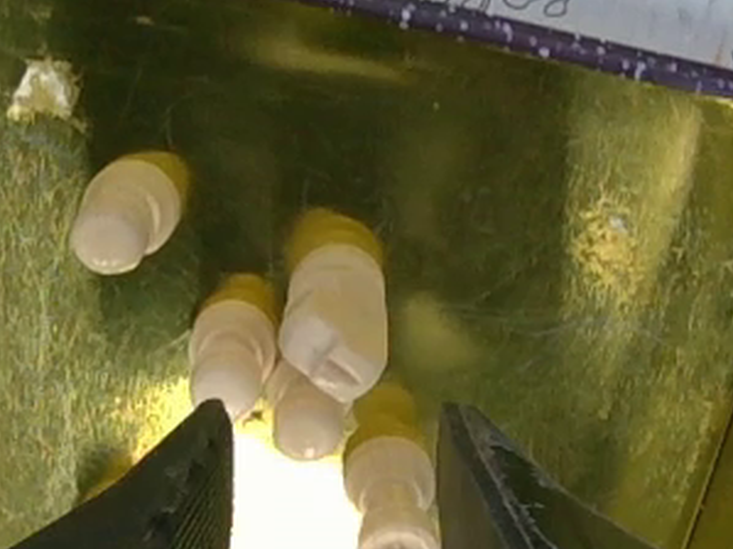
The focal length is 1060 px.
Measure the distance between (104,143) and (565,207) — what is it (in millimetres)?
81

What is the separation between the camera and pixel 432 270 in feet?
0.626

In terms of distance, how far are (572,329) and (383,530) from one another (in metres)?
0.052

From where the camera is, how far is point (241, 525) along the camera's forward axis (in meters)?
0.205

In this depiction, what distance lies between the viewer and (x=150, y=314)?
19.2cm

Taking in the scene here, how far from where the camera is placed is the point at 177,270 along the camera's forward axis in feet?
0.622

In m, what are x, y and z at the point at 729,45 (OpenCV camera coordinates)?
(0.063, -0.040, 0.186)

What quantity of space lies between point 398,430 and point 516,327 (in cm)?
2.9

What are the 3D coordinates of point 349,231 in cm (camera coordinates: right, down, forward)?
(-0.3, -0.8, 18.8)

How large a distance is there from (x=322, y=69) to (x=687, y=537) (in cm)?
11.4

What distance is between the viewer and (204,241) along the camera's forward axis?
0.188 metres

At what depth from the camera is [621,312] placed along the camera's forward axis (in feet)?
0.635

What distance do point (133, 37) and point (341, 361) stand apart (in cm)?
6.7

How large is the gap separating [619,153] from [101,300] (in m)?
0.095

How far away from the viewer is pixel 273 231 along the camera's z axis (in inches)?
7.41

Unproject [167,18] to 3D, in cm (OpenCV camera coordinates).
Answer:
(-3.3, -4.3, 17.7)

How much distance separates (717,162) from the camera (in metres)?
0.186

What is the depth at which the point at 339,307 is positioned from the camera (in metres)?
0.162
